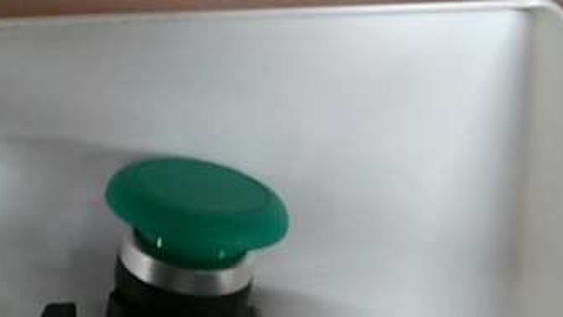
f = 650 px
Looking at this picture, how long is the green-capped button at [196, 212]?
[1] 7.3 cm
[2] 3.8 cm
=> 2
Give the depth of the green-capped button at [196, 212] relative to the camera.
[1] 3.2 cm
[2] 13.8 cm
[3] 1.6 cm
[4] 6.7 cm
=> 2
